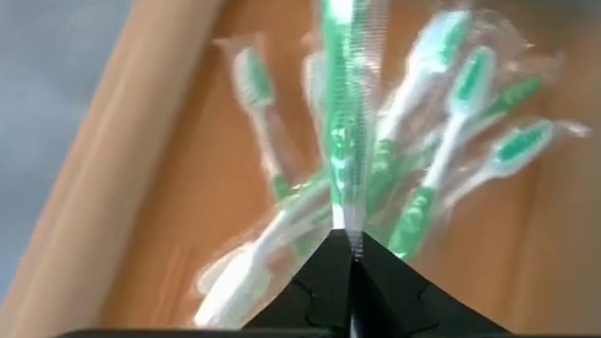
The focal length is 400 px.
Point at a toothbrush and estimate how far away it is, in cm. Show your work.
Location: (525, 142)
Edges: (436, 215), (551, 122)
Span in pixels = sqrt((551 - 436)**2 + (215 - 122)**2) = 148 px
Physical span ~ 6.7 cm
Depth = focal length * physical span / span in pixels = 400 * 6.7 / 148 = 18.1 cm
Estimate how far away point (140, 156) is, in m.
0.171
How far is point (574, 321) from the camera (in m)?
0.157
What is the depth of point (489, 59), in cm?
16.7
